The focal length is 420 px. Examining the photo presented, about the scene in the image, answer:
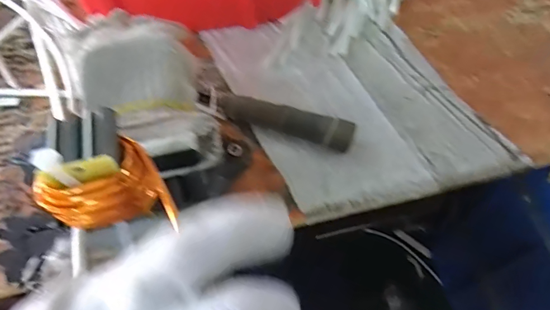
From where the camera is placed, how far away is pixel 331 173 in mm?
390

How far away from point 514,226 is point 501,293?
200mm

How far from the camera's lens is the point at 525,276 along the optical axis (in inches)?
30.23

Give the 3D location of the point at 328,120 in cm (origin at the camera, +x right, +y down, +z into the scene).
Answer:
(4.8, -3.1, 38.0)

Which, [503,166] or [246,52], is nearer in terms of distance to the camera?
[503,166]

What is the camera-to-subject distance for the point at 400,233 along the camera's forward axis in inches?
47.70

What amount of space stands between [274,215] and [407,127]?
0.273 m

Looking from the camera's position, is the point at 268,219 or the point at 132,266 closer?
the point at 132,266

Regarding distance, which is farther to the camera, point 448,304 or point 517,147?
point 448,304

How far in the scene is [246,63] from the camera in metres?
0.447

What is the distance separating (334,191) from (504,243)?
0.601 metres

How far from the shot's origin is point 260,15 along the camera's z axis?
18.47 inches

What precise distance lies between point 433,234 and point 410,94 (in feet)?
2.796

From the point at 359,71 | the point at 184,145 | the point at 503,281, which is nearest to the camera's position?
the point at 184,145

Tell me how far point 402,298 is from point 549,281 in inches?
19.29

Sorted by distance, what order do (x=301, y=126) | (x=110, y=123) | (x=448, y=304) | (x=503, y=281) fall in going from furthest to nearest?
(x=448, y=304), (x=503, y=281), (x=301, y=126), (x=110, y=123)

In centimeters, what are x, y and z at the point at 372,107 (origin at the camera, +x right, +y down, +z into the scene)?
(9.7, -4.7, 42.3)

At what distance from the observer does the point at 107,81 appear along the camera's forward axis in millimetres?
299

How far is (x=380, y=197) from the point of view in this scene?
0.384m

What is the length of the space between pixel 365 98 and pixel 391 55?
0.065 metres

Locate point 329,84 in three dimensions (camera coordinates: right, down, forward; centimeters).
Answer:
(5.6, -7.3, 43.6)

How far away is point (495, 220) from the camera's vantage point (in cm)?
82.9

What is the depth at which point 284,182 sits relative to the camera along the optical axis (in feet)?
1.280
